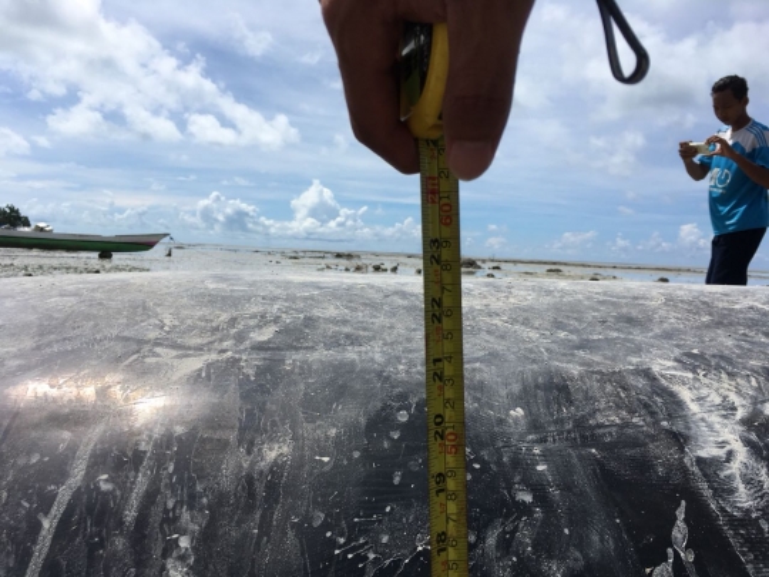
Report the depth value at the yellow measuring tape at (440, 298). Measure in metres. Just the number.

0.381

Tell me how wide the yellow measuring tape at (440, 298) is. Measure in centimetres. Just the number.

1.3

